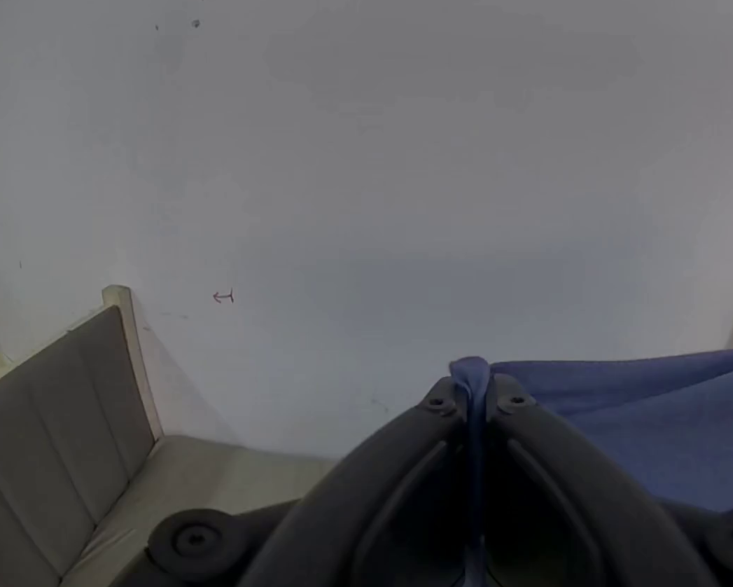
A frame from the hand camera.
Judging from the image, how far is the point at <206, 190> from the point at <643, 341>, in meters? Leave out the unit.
0.998
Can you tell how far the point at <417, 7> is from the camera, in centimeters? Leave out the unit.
58.2
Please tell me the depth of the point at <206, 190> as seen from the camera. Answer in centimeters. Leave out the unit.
75.8
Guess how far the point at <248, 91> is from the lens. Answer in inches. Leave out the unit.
26.7
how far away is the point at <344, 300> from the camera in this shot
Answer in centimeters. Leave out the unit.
79.6
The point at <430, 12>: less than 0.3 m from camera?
no
